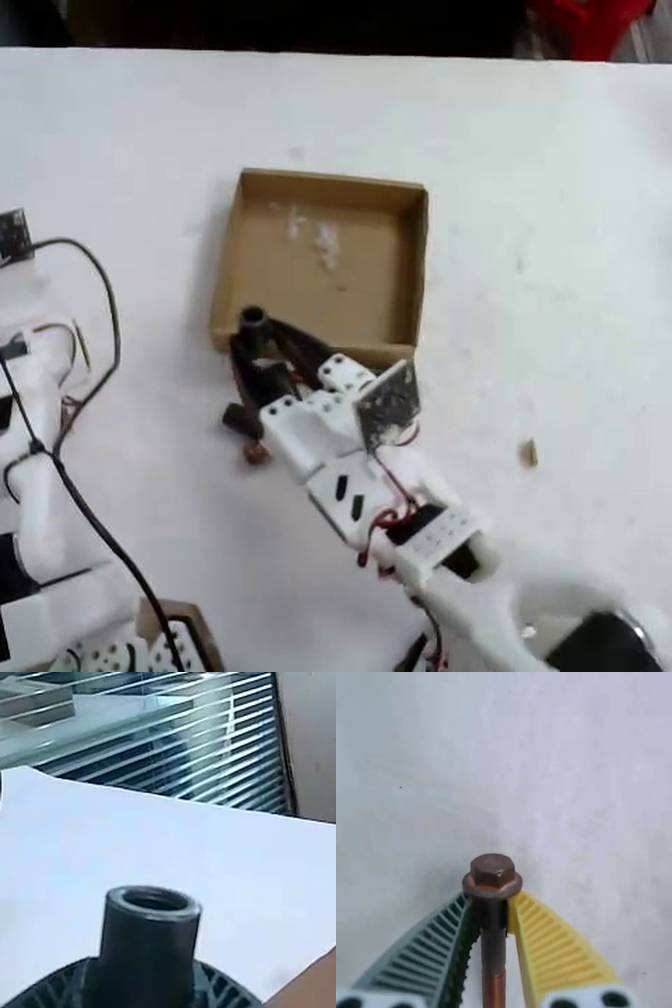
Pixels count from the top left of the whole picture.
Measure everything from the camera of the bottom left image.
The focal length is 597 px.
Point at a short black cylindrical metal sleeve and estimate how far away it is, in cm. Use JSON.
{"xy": [147, 937], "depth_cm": 10.4}
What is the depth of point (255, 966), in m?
0.311
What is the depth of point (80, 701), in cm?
87.5
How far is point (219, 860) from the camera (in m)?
0.435
